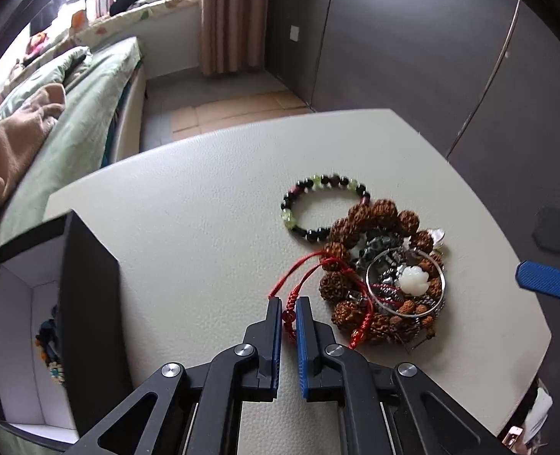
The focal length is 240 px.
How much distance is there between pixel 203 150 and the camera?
0.20 meters

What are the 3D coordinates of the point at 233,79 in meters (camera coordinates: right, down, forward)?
(-0.304, -0.961, 1.297)

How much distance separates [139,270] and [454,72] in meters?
0.72

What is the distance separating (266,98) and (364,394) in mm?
1339

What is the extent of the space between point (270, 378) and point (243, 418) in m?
0.06

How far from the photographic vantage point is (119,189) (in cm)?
17.0

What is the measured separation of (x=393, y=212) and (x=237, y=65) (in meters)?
1.57

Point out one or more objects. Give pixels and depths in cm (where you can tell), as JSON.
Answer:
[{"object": "white carved flower", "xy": [412, 281], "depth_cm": 11.8}, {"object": "brown knobbly-bead bracelet", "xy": [377, 214]}, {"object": "red cord bracelet", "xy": [290, 316]}, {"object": "white table", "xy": [193, 206], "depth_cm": 16.4}, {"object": "open black box", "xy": [90, 283], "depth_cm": 9.0}, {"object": "silver bangle", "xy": [408, 310]}]

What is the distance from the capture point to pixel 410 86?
531mm

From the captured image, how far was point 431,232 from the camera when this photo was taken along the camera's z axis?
16.0 centimetres

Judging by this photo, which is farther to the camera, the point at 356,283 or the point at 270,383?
the point at 356,283

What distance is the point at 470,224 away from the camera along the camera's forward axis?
173 mm

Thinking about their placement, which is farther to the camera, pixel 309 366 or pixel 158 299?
pixel 158 299

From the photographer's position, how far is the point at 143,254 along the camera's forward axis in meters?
0.14

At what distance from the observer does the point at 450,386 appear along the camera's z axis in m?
0.10

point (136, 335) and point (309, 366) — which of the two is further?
point (136, 335)

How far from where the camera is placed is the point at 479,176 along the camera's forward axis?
0.43 meters

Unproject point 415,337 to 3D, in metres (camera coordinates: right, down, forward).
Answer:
(0.085, 0.068, 0.120)
